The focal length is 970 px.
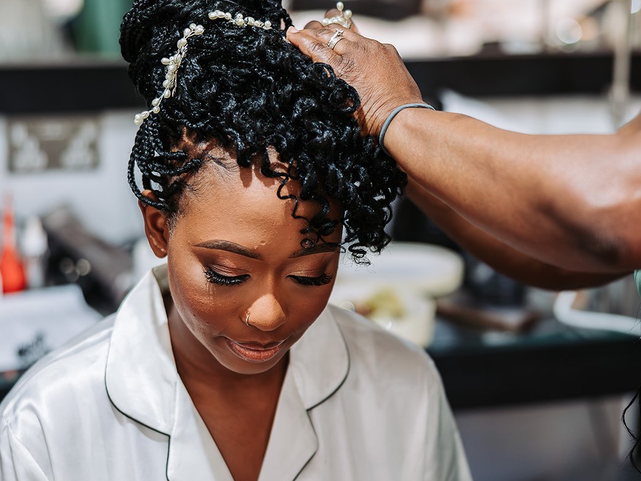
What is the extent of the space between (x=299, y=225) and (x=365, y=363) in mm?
355

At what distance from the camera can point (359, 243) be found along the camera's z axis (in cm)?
108

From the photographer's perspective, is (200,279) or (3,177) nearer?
(200,279)

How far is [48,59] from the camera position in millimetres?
2168

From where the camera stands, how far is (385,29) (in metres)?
2.34

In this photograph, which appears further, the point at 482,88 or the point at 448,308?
the point at 482,88

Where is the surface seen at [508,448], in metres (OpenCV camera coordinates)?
(0.50, 0.55, 2.57)

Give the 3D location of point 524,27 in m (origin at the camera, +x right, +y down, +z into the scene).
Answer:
(0.52, -0.54, 2.47)

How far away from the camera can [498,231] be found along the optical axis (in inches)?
34.3

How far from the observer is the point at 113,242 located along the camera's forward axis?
2214 mm

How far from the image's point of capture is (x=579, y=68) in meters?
2.40

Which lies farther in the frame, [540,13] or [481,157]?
[540,13]

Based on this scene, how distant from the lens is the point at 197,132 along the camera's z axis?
101cm

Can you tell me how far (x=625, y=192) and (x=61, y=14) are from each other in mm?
1677

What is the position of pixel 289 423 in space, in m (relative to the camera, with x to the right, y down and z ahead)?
(-0.04, 0.23, 1.22)

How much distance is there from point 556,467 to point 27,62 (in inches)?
66.4

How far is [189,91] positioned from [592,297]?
1.19 meters

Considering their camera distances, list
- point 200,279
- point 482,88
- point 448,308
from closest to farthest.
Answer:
1. point 200,279
2. point 448,308
3. point 482,88

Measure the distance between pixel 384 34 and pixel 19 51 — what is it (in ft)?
2.72

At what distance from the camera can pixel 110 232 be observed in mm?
2276

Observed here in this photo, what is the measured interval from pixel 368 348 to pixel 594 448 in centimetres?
153

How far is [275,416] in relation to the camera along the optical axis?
1232 millimetres

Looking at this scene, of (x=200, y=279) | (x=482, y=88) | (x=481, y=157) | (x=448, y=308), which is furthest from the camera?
(x=482, y=88)
